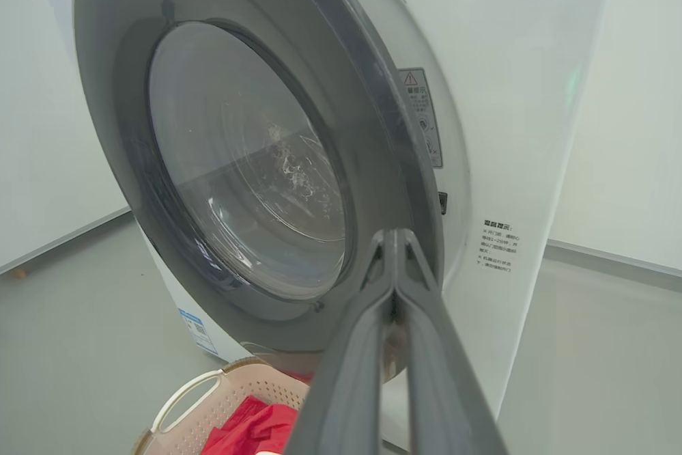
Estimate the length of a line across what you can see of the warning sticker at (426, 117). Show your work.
Physical size ≈ 7.1 cm
Edges: (410, 68), (442, 165)
Size in the image = √((442 − 410)² + (165 − 68)²) = 102 px
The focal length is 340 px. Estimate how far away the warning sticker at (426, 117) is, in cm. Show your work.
Distance = focal length × physical size / size in the image = 340 × 7.1 / 102 = 23.7 cm
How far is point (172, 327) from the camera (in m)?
0.707
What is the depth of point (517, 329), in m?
0.274
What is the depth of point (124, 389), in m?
0.588
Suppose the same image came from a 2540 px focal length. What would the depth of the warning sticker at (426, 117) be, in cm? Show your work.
Distance = focal length × physical size / size in the image = 2540 × 7.1 / 102 = 176.8 cm
